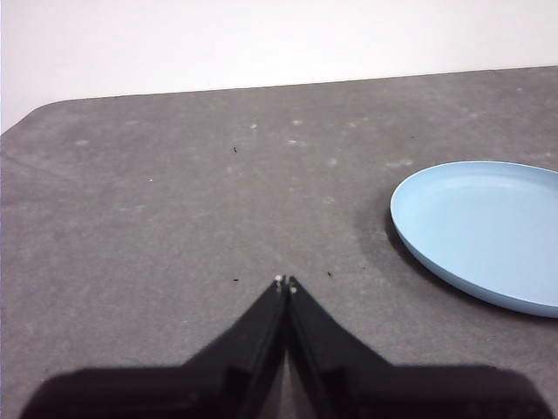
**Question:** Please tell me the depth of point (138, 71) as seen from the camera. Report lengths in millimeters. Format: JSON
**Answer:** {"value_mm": 699}

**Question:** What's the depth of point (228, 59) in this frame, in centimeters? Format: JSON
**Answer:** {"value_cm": 70.7}

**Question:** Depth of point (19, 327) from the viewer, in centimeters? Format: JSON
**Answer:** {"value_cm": 27.2}

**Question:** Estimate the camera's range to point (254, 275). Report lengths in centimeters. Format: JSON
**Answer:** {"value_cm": 30.9}

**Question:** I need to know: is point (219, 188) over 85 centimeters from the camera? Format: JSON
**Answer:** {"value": false}

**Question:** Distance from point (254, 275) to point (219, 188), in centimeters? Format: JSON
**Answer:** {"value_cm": 14.4}

